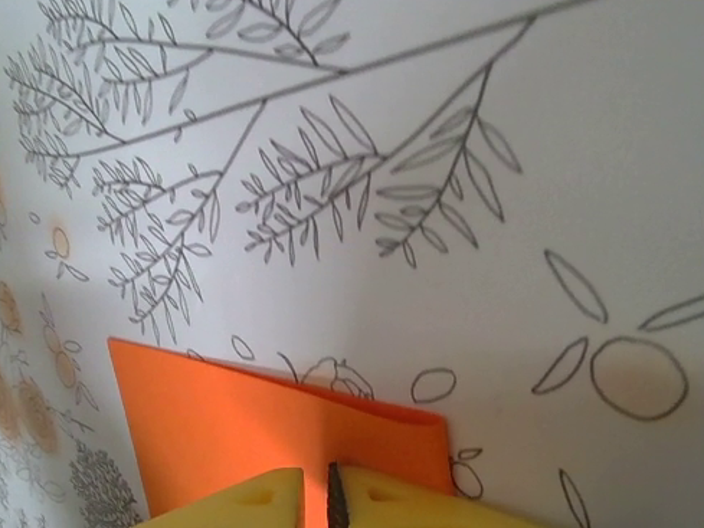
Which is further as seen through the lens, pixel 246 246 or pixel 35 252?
pixel 35 252

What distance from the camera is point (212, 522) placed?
6.9 cm

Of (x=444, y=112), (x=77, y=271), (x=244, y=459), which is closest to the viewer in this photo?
(x=444, y=112)

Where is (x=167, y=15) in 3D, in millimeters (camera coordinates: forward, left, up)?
(93, 31, 42)

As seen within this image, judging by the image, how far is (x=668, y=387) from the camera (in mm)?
59

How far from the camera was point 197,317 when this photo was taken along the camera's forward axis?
0.109m

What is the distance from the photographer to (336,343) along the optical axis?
87 millimetres

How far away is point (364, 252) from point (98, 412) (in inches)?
4.35

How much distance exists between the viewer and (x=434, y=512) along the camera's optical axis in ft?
0.237

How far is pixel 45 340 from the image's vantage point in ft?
0.534

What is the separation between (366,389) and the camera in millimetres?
85

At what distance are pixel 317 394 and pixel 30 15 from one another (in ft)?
0.349

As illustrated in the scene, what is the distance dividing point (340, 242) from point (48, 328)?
0.119 m

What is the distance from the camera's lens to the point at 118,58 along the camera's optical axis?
0.343 ft

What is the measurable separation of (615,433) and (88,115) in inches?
4.42

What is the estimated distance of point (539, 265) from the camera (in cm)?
6.4

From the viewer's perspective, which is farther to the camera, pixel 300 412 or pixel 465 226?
pixel 300 412

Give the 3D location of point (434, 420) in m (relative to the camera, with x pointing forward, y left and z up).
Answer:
(0.079, -0.011, -0.022)

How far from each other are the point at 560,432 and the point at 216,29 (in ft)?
0.247

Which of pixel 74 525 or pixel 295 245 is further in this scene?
pixel 74 525

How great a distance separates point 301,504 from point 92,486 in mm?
119

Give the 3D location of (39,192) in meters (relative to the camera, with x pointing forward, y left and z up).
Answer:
(0.141, 0.081, 0.019)

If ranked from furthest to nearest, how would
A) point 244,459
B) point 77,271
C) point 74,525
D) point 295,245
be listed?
point 74,525 → point 77,271 → point 244,459 → point 295,245
